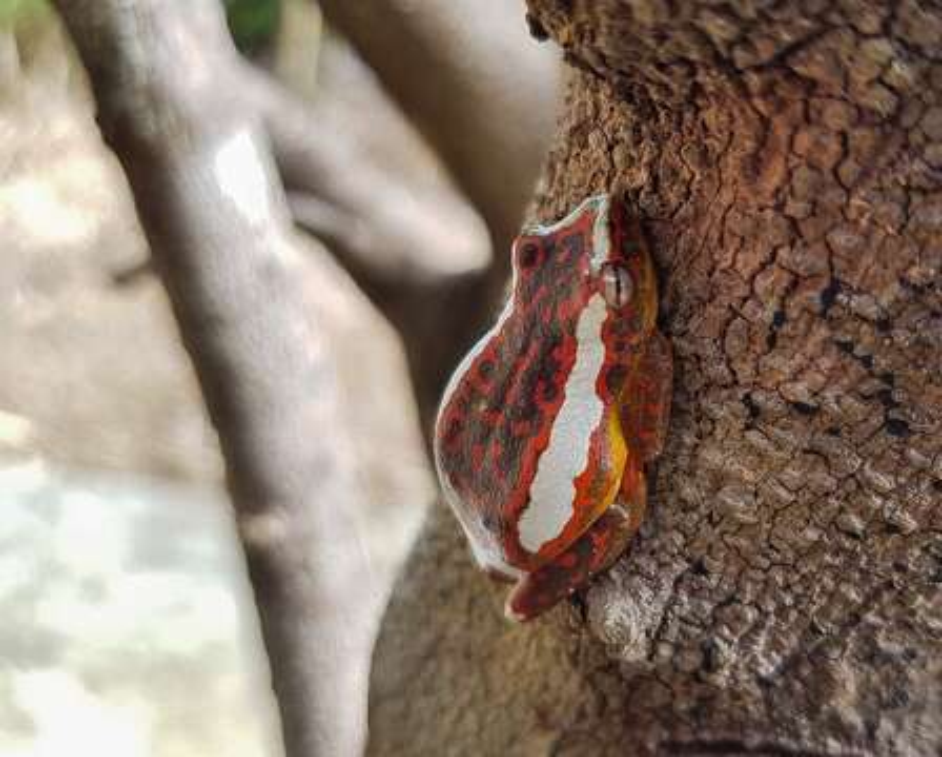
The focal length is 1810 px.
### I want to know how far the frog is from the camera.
11.9 centimetres

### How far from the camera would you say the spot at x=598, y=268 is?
11.5 centimetres

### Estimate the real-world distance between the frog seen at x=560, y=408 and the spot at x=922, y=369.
2.4 centimetres

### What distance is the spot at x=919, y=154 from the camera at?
10.2 centimetres

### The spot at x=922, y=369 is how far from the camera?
10.9 centimetres

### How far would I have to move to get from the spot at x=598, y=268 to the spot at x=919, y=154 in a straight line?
2.3 centimetres

